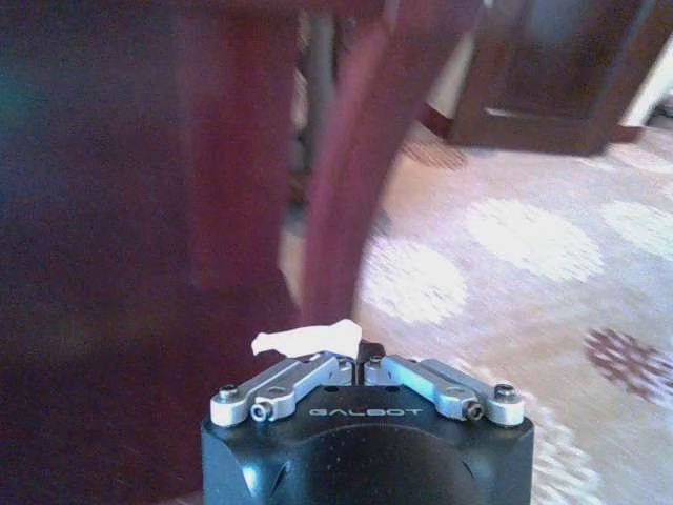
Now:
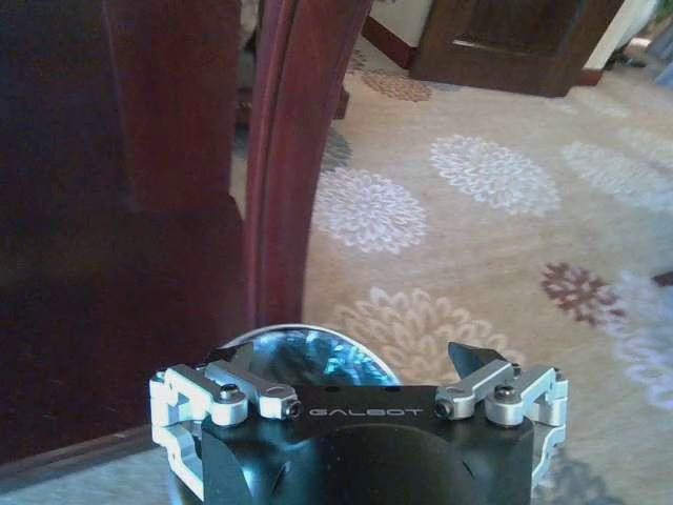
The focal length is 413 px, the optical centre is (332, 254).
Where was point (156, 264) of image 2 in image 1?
[215, 337]
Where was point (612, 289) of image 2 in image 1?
[664, 359]
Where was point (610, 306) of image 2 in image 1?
[662, 377]
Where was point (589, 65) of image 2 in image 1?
[628, 123]
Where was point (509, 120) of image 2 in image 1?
[546, 182]
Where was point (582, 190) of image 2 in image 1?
[626, 253]
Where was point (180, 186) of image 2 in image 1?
[237, 265]
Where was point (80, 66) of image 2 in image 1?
[161, 172]
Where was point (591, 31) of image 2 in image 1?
[625, 93]
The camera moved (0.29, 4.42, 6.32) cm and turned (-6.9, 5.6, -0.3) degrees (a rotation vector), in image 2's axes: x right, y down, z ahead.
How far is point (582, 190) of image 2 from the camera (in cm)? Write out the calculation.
Match in image 1: (626, 253)
Lens distortion: small
Corrected for the turn = (626, 253) rotated by (6.9, -5.6, 0.3) degrees = (571, 206)
Shift in y = 206 - 190 = 16 px
Pixels from centre = 206 - 254 = -48 px
Depth = (focal length * move down - pixels from centre * move ahead) / shift = (413 * 4.42 - (-48) * 6.32) / 16 = (1825.46 - (-303.36)) / 16 = 2128.82 / 16 = 133.1 cm
